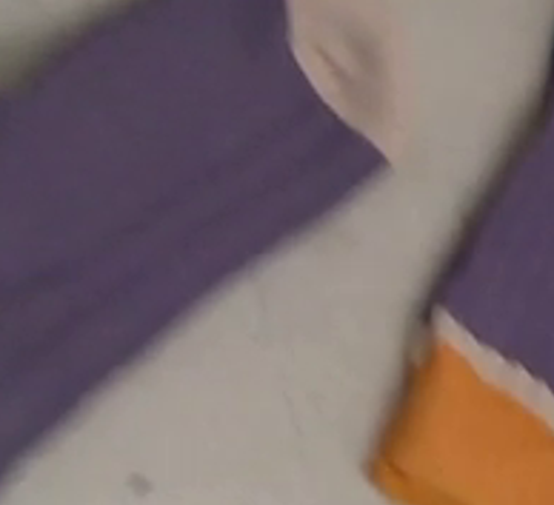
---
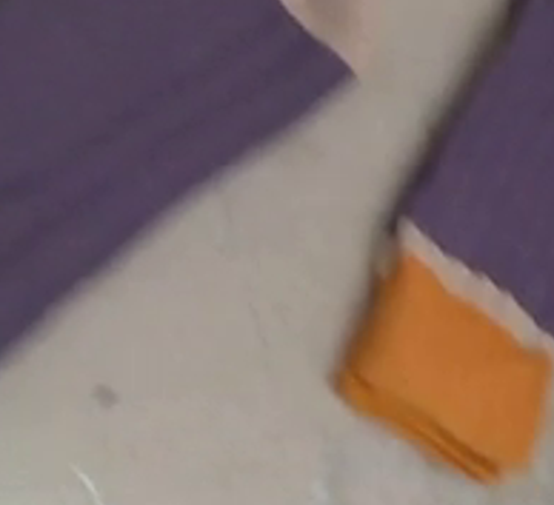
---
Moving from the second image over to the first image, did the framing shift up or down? up
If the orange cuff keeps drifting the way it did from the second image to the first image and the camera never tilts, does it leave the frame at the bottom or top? bottom
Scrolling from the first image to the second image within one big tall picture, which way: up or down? down
